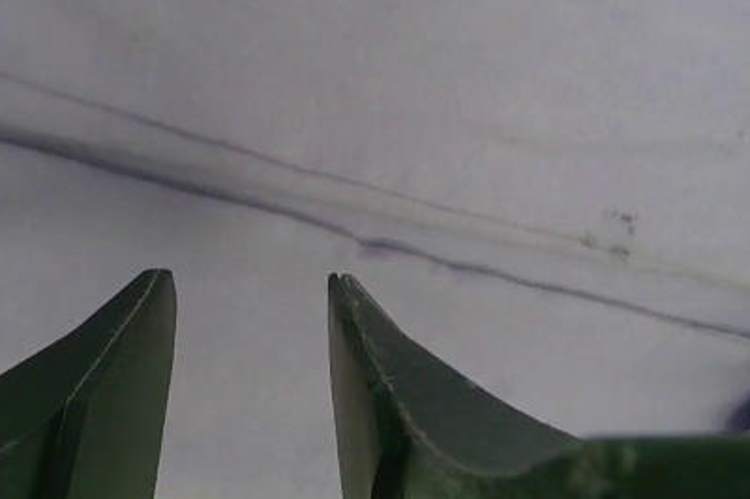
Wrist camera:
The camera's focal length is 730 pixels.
Question: If the jaws kept going straight ahead, would they pass within 0.024 m of the cloth near (471, 10)? Reply YES or NO.
Answer: NO

Question: How far is the cloth near (471, 10) beyond where the jaws currently end, along the gripper axis?
Answer: 0.078 m

